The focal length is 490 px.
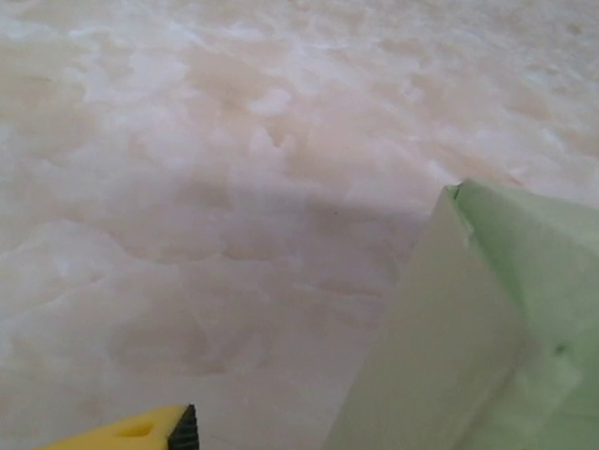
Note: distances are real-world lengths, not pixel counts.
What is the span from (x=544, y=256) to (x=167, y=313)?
12.5 centimetres

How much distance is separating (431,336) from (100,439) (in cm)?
5.3

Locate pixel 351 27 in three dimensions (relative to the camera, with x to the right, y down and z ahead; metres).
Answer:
(0.030, -0.116, 0.296)

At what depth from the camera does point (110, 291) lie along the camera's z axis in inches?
6.23

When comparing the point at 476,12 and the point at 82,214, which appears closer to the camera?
the point at 82,214

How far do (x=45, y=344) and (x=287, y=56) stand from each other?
0.188 metres

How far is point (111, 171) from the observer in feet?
0.619

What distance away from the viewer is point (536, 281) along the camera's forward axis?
0.191ft

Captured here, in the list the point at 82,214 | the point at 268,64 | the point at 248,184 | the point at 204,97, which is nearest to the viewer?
the point at 82,214

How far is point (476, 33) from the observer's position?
32.9 centimetres

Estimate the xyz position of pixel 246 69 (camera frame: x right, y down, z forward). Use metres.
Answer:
(-0.027, -0.078, 0.248)

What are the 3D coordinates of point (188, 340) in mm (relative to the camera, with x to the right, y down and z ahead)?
(-36, 37, 155)

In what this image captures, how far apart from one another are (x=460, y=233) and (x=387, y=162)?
16.0 cm

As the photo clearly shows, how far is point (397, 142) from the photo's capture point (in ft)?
0.791

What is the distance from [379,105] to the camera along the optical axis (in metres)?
0.256

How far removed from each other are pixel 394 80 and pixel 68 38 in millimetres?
168

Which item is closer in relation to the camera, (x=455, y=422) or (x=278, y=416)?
(x=455, y=422)

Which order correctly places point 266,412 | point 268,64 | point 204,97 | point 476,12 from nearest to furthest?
point 266,412 → point 204,97 → point 268,64 → point 476,12

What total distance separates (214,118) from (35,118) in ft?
0.243

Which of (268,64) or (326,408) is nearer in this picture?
(326,408)

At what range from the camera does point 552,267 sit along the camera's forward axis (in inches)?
2.31

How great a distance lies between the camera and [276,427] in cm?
14.4

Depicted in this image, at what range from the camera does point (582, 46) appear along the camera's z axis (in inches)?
14.00
